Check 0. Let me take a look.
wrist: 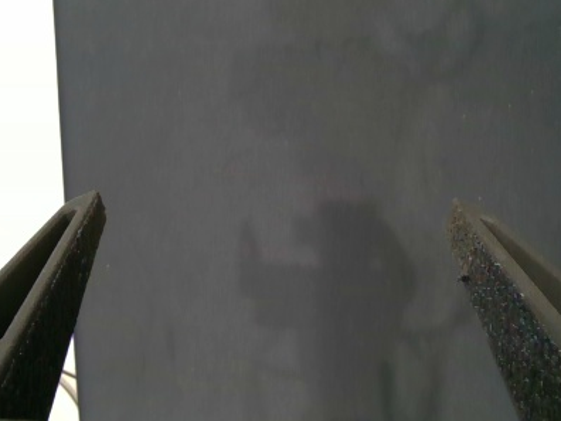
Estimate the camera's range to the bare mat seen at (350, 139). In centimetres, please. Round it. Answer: I'd estimate 35 centimetres.
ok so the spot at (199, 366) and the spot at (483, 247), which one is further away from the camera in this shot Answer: It's the spot at (199, 366).
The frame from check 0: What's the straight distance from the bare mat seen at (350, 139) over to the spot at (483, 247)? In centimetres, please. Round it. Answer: Best guess: 24 centimetres.
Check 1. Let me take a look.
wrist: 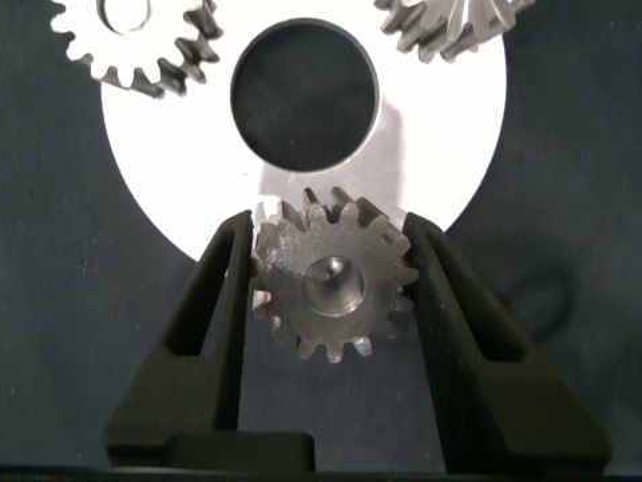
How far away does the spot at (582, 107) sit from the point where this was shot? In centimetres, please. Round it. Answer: Approximately 17 centimetres.
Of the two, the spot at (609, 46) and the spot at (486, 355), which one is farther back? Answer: The spot at (609, 46) is more distant.
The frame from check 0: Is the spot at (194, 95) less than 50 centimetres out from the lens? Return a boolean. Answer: true
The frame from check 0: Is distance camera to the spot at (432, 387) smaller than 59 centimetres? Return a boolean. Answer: true
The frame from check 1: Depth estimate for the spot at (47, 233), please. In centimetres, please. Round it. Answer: The camera is 16 centimetres from the spot at (47, 233).
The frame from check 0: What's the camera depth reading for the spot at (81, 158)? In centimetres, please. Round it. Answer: About 37 centimetres from the camera.
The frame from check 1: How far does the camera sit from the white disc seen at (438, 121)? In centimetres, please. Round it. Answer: Its depth is about 16 centimetres.
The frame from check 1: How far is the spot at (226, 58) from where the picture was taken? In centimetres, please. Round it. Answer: 15 centimetres or so.
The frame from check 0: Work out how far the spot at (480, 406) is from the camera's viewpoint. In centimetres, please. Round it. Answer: Its depth is about 34 centimetres.
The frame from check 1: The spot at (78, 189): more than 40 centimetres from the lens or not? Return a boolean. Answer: false
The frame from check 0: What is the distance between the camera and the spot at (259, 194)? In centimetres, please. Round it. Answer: Roughly 36 centimetres.
